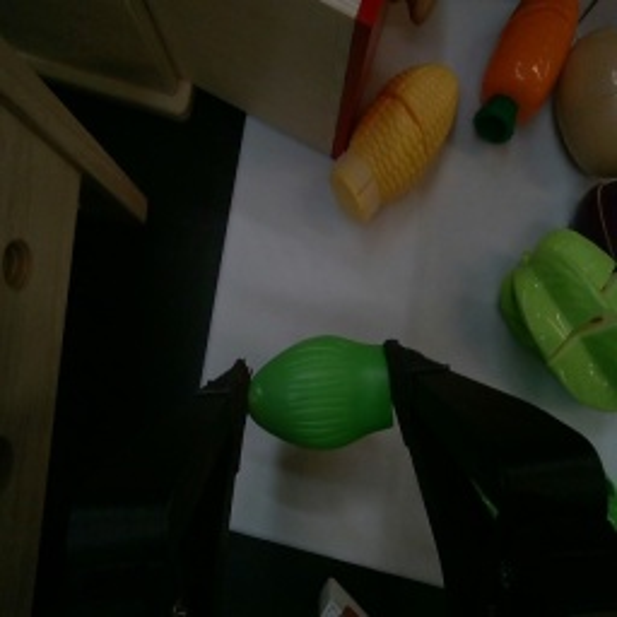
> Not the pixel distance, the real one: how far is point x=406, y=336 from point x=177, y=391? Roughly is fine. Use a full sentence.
Going straight from point x=406, y=336 to point x=177, y=391 covers 9 cm.
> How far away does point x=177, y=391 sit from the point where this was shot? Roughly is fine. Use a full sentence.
The camera sees point x=177, y=391 at a depth of 15 cm.
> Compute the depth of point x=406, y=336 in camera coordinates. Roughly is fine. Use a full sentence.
From the lens, point x=406, y=336 is about 16 cm away.
